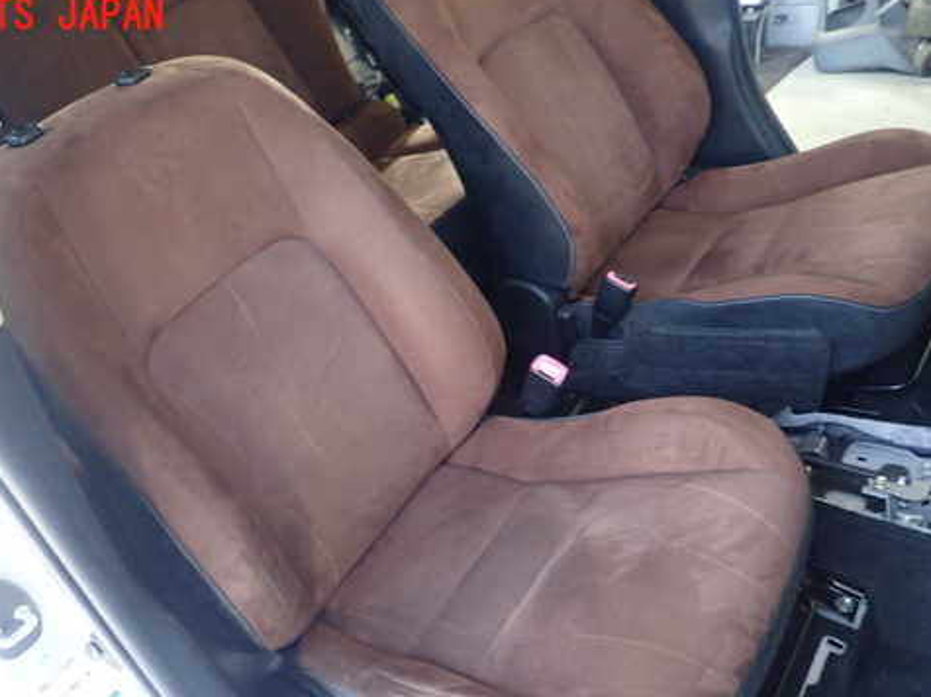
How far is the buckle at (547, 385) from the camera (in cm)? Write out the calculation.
Endpoints: (548, 354), (531, 417)
Actual size ≈ 9.1 cm
Size in pixels = √((548 − 531)² + (417 − 354)²) = 65 px
Focal length ≈ 850 px
Distance = focal length × actual size / size in pixels = 850 × 9.1 / 65 = 119.0 cm
